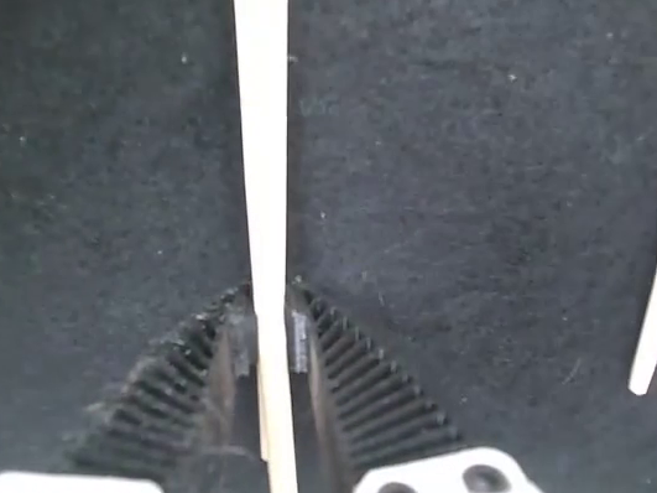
Q1. I'd like to know the distance between the black cloth at (72, 125) and pixel (309, 81). Give it in inches. No need to be exact.
A1. Approx. 2 inches.

Q2. Estimate the camera's range to the chopstick at (260, 125). Give it in inches. No need to be exact.
A2. Approx. 4 inches.

Q3. Distance of the chopstick at (260, 125) relative to pixel (198, 244)? Give it in inches. No need to be exact.
A3. Approx. 1 inch.

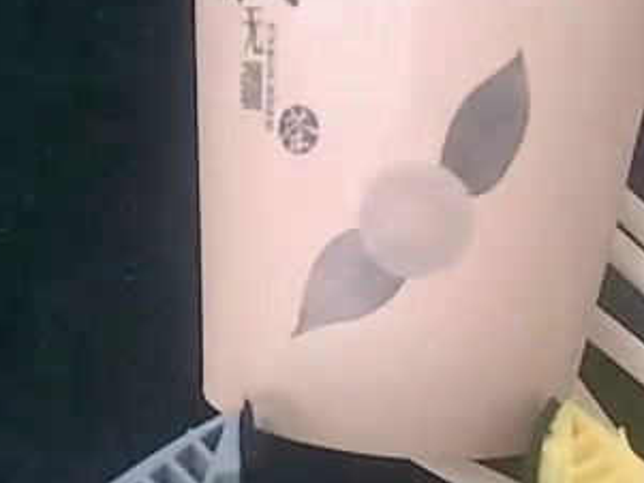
Q4. I'd like to know the distance between the printed cup at (420, 122) and pixel (31, 266). Give it in inches. No need to be exact.
A4. Approx. 3 inches.

Q5. Estimate the camera's range to pixel (561, 347). Give it in inches. No need to be exact.
A5. Approx. 5 inches.

Q6. Distance of pixel (576, 174) relative to pixel (345, 174)? Give it in inches. No need to be exact.
A6. Approx. 1 inch.

